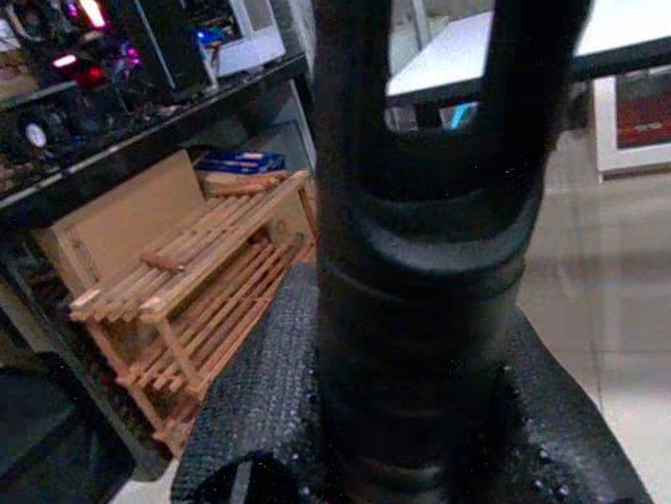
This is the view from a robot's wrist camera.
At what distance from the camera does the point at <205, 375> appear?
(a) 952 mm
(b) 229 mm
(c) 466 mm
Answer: (a) 952 mm
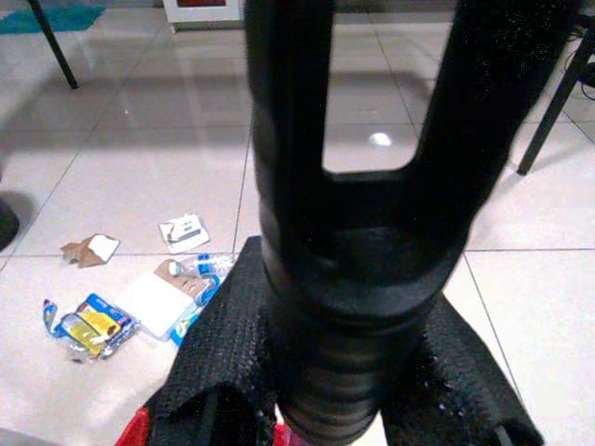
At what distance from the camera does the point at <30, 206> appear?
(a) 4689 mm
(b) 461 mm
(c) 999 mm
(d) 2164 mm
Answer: (c) 999 mm
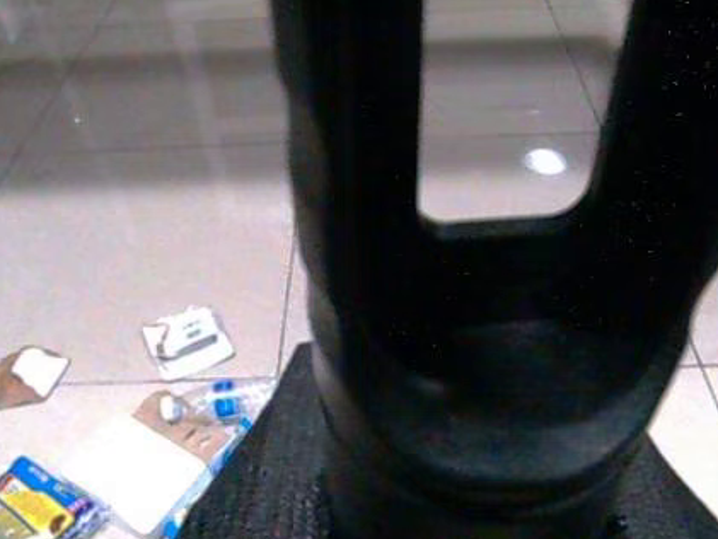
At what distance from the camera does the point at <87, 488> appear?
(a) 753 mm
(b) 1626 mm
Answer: (a) 753 mm
